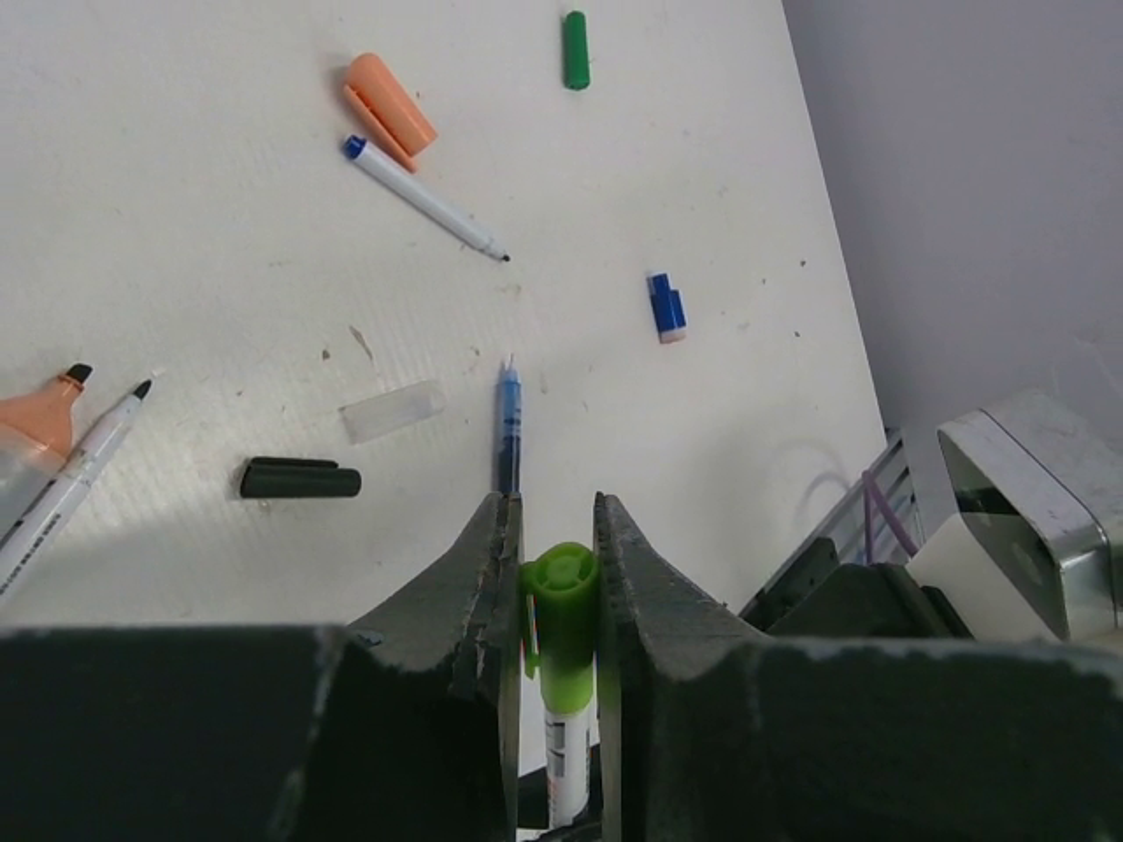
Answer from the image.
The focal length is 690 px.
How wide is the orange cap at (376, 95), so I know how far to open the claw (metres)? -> Approx. 0.021 metres.
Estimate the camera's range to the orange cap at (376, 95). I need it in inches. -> Approx. 10.5 inches.
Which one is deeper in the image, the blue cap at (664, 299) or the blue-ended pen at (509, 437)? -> The blue cap.
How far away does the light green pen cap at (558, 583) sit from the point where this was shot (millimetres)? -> Approx. 120 millimetres.
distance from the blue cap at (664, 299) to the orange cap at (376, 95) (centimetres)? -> Approx. 19.6 centimetres.
